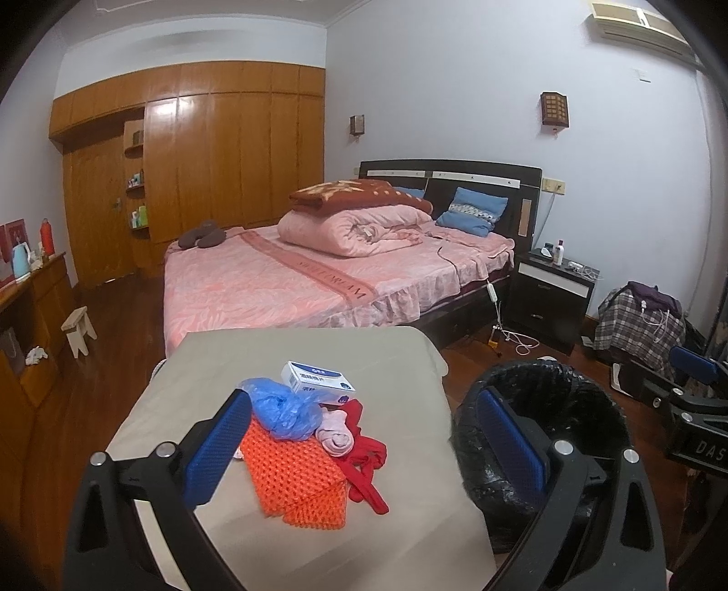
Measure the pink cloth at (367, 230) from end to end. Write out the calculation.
True span ≈ 81.5 cm
Opposite edges: (279, 236), (418, 228)
Apparent span = √((418 - 279)² + (236 - 228)²) = 139 px
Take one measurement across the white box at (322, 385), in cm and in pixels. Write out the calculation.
True span ≈ 11.2 cm
Opposite edges: (281, 375), (354, 393)
Apparent span = √((354 - 281)² + (393 - 375)²) = 75 px
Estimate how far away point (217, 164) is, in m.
2.515
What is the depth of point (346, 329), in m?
0.620
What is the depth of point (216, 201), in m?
2.687
